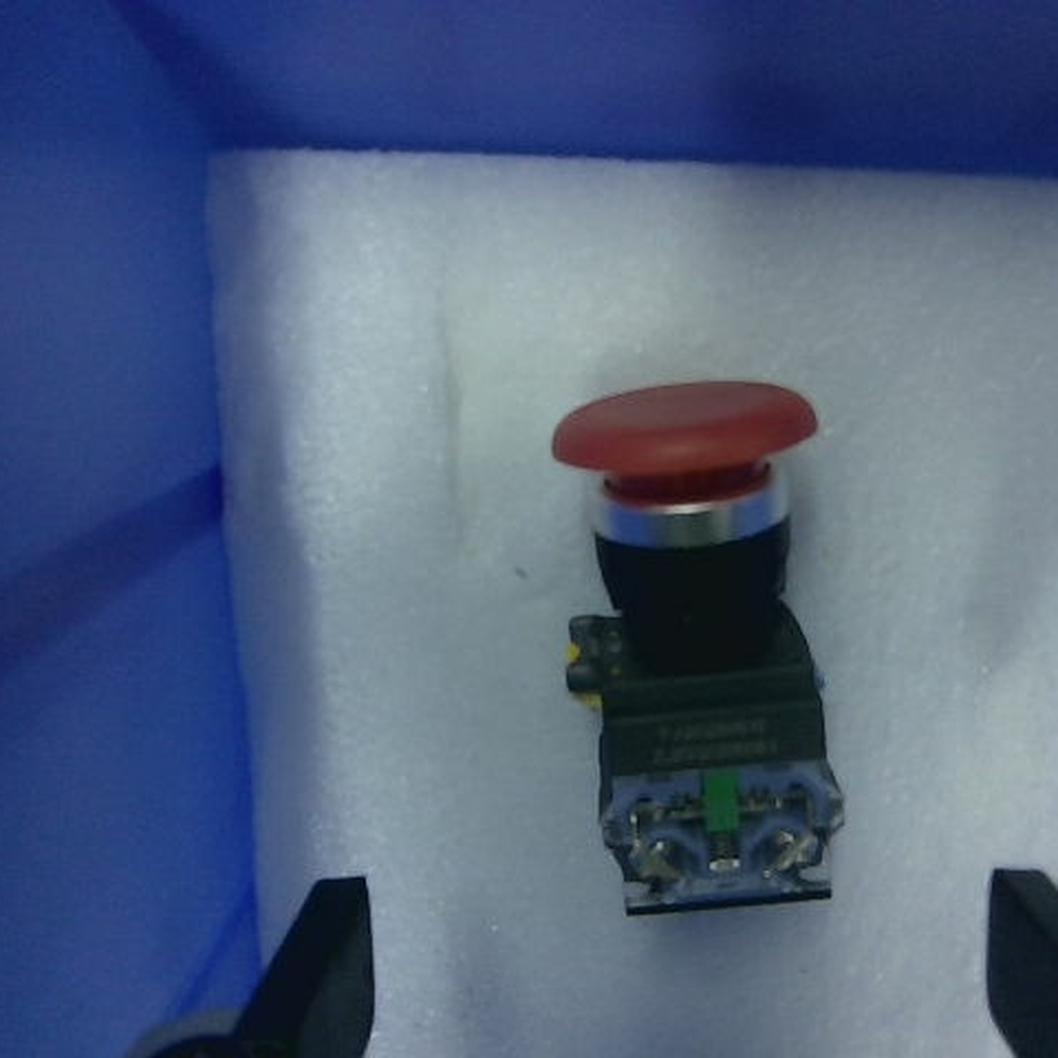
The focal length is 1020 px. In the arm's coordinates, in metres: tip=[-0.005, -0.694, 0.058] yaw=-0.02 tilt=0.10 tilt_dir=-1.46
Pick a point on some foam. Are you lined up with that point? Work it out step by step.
Foam: pixel (1019, 353)
Going straight down, the gripper lands at: (671, 899)
Gap right in the picture ≈ 0.058 m
Gap up in the picture ≈ 0.082 m
Picture right, in the arm's axes = (cos(yaw), sin(yaw)) = (cos(-0.02), sin(-0.02)) = (1.000, -0.020)
Picture up, in the arm's axes = (-sin(yaw), cos(yaw)) = (0.020, 1.000)
Move = gap right × picture right + gap up × picture up = 0.058 × (1.000, -0.020) + 0.082 × (0.020, 1.000) = (0.060, 0.081) m
Goal = tip + move = (-0.005, -0.694) + (0.060, 0.081) = (0.055, -0.613) m
Length of the move = √(0.060² + 0.081²) = 0.101 m
Lined up (within 0.02 m)? 0.101 ≥ 0.02, so no
